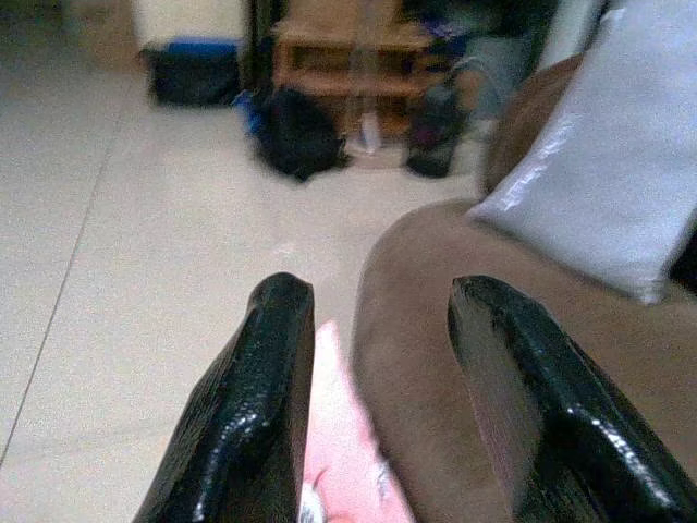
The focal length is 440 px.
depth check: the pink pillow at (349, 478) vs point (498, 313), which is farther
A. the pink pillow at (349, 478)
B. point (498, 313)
A

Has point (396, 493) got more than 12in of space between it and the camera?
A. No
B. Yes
B

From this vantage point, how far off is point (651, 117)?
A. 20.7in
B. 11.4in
A

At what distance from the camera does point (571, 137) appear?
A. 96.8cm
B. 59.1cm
B

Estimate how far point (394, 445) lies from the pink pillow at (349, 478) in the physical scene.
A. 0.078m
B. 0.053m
B

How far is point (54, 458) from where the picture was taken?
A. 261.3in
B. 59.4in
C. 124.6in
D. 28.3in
D

